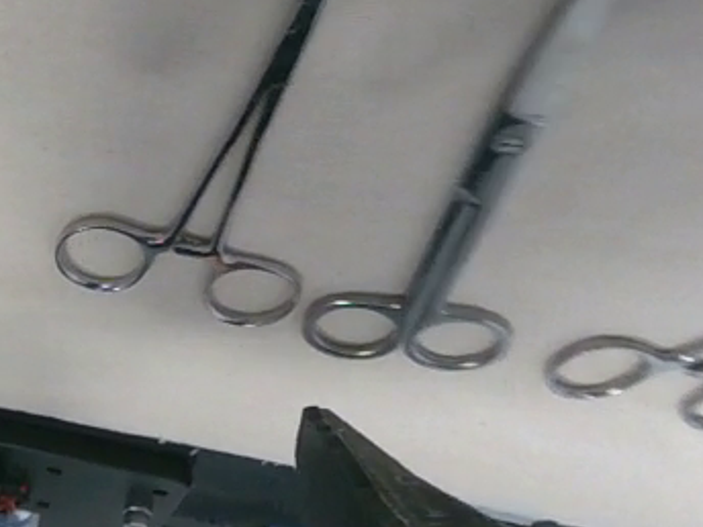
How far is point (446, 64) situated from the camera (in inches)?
6.51

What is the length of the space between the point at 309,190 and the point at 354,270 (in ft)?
0.101

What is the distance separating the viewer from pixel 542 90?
0.560 feet

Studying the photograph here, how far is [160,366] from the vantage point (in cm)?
25.9

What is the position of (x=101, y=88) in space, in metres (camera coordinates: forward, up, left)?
(0.168, 0.034, 0.049)

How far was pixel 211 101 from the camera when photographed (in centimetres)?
17.1

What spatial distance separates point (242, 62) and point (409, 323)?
3.71 inches

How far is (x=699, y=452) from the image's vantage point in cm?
29.1

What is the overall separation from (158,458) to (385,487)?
0.224 metres

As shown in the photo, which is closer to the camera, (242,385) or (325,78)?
(325,78)

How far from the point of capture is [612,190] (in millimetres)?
193

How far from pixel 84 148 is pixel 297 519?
220 mm

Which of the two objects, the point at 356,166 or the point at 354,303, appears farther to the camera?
the point at 354,303

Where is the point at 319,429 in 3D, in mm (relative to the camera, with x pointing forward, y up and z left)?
(133, -25, 5)

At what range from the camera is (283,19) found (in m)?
0.156

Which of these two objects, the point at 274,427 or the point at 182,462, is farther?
the point at 182,462

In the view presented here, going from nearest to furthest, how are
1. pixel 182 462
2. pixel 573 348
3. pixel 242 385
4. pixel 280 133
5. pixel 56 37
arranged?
pixel 56 37, pixel 280 133, pixel 573 348, pixel 242 385, pixel 182 462

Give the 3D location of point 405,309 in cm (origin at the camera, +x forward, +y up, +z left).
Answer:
(22.8, -1.2, -1.2)

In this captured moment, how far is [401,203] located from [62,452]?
17.2 cm

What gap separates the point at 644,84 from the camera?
6.69 inches

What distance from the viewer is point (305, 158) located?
7.27 inches

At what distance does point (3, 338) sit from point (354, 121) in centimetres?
13.3

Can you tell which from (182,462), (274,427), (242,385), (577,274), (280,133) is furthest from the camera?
(182,462)
